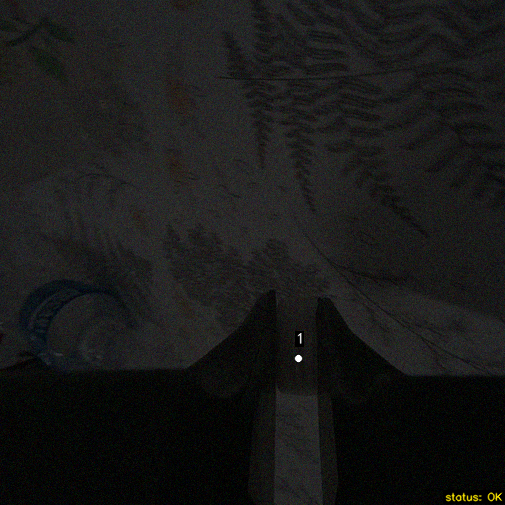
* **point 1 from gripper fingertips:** 24 mm
